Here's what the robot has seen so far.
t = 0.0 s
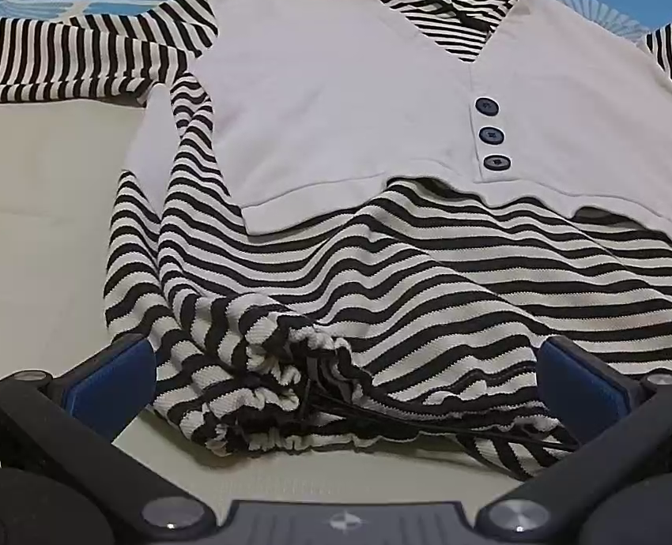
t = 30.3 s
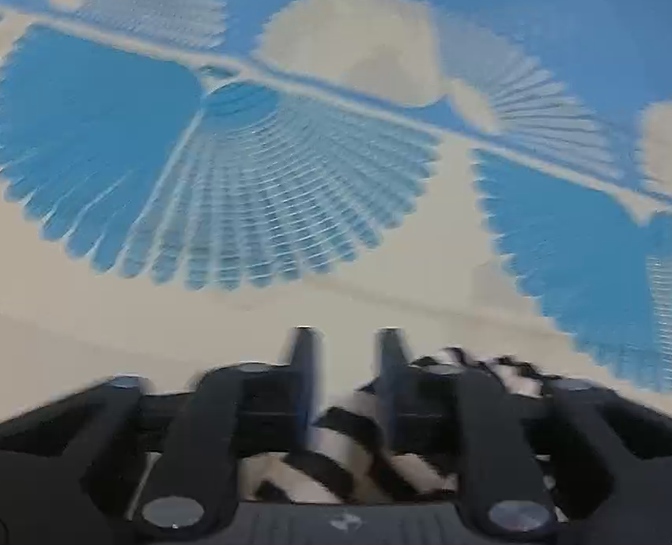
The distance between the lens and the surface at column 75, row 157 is 0.262 metres.
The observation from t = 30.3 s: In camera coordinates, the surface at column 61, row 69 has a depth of 0.290 metres.
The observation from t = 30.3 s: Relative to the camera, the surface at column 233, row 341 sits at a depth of 0.235 metres.
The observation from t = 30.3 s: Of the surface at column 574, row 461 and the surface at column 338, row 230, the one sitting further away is the surface at column 338, row 230.
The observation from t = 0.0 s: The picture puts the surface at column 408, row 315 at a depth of 0.296 metres.
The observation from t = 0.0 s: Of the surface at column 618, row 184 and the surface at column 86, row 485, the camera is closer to the surface at column 86, row 485.
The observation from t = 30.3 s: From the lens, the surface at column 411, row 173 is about 0.315 metres away.
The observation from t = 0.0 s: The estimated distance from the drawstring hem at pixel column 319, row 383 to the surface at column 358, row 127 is 0.238 metres.
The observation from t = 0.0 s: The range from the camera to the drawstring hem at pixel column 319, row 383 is 0.248 metres.
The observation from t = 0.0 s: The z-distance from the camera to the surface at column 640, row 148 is 0.443 metres.
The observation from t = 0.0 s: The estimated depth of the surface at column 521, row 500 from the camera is 0.065 metres.
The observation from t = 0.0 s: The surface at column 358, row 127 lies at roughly 0.427 metres from the camera.
